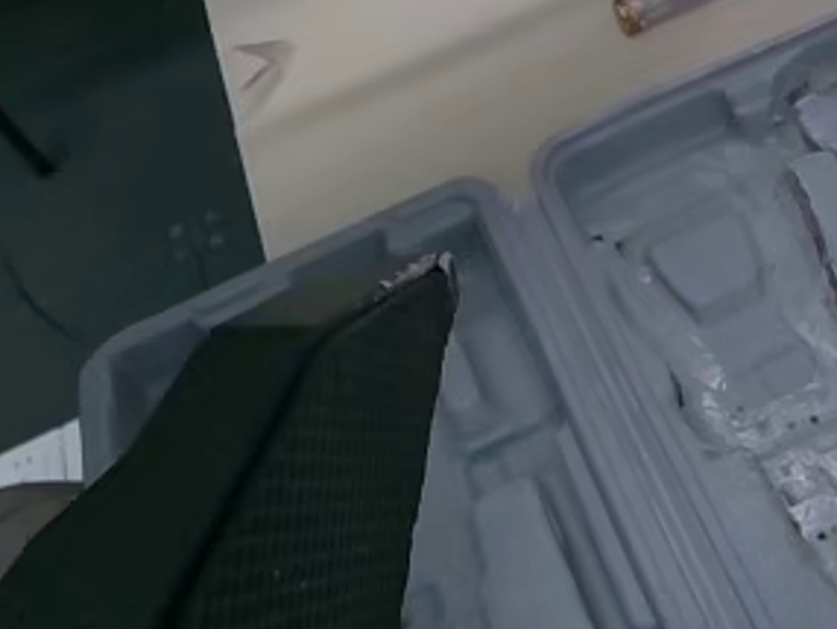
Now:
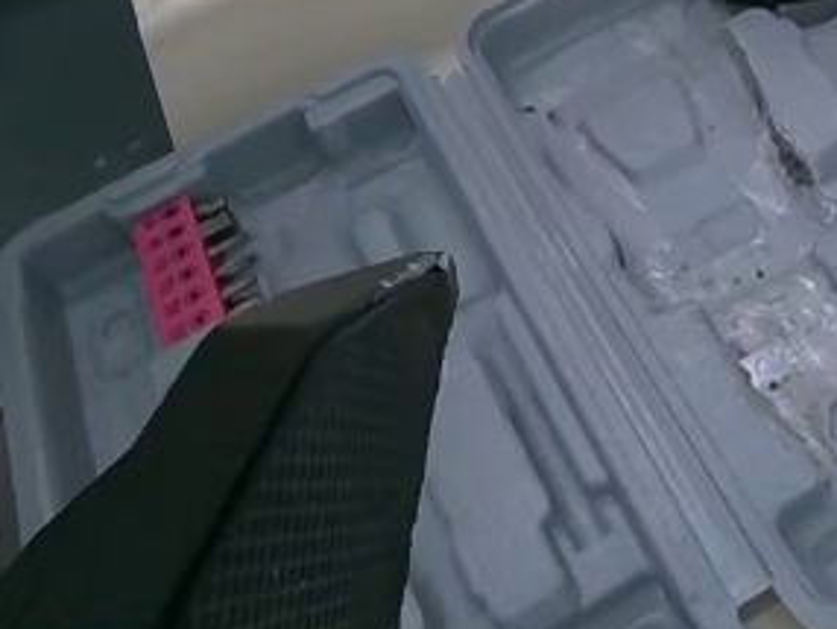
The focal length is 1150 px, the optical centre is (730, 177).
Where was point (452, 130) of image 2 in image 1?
[522, 257]
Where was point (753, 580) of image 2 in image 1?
out of view
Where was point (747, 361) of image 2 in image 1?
[797, 509]
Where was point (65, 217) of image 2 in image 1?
[153, 323]
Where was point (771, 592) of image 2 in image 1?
out of view
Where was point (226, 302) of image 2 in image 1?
hidden
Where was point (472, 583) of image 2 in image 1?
out of view
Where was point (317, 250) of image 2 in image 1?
hidden
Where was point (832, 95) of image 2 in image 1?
out of view
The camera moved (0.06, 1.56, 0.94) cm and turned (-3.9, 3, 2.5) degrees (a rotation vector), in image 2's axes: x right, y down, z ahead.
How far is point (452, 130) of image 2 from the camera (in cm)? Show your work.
Same point in image 1: (522, 257)
Lens distortion: small
Corrected for the turn = (522, 257) rotated by (3.9, -3, -2.5) degrees = (462, 189)
Parallax in y = 189 - 130 = 59 px
Pixels from centre = 189 - 177 = 12 px
Depth = (focal length × move down - pixels from centre × move ahead) / parallax = (1150 × 1.56 - 12 × 0.94) / 59 = (1794 - 11.28) / 59 = 1782.72 / 59 = 30.2 cm
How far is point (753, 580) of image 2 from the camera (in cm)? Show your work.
Same point in image 1: out of view, so can't triangulate
Depth ≈ 21.3 cm
